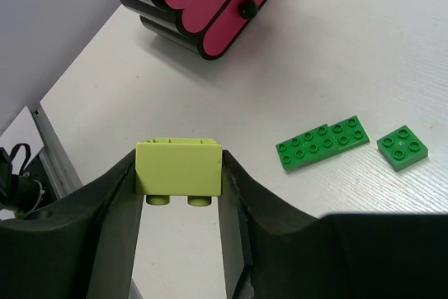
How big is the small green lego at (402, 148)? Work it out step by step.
Actual size ≈ 3.6 cm
Edges: (393, 131), (412, 164)
Apparent size = sqrt((412 - 393)^2 + (164 - 131)^2) = 38 px
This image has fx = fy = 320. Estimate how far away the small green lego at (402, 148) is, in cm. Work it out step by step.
Depth = focal length * actual size / apparent size = 320 * 3.6 / 38 = 30.3 cm
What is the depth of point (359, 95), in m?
0.377
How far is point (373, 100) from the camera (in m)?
0.366
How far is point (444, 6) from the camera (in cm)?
36.9
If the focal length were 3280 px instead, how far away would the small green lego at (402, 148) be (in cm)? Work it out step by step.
Depth = focal length * actual size / apparent size = 3280 * 3.6 / 38 = 310.7 cm
